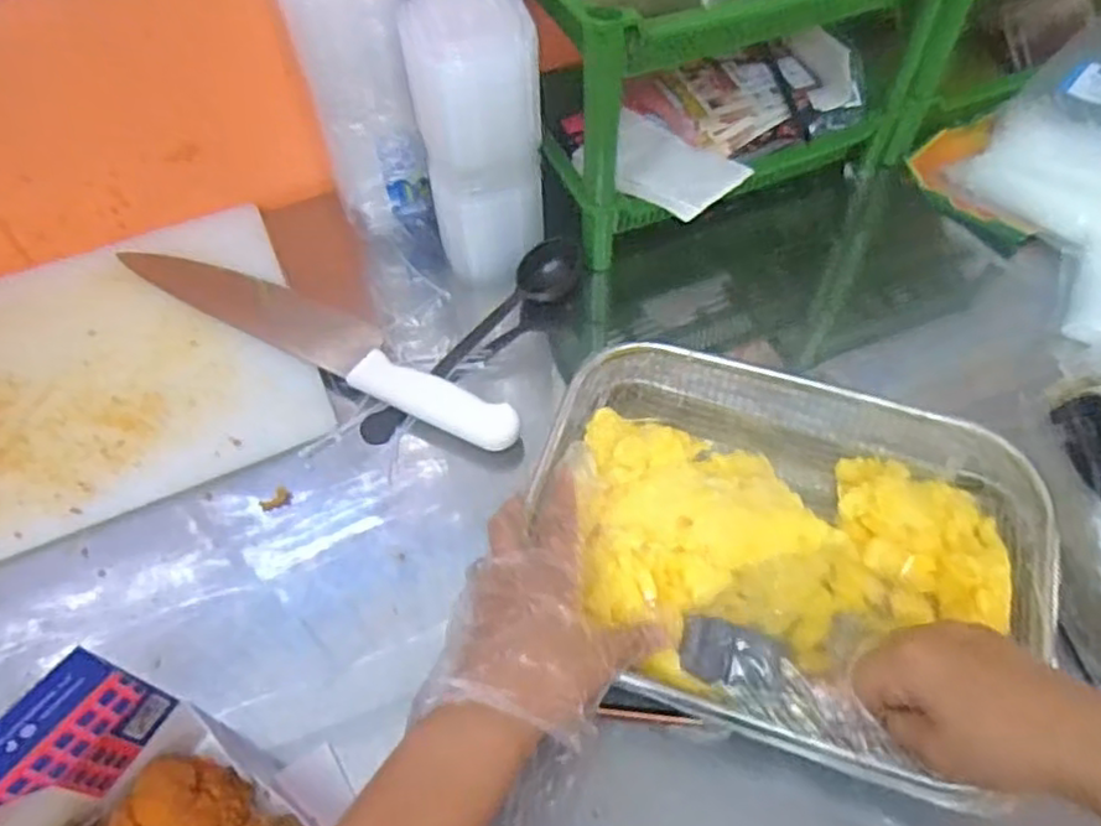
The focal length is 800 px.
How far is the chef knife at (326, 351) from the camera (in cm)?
59.7
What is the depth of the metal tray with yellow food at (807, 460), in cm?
47.6
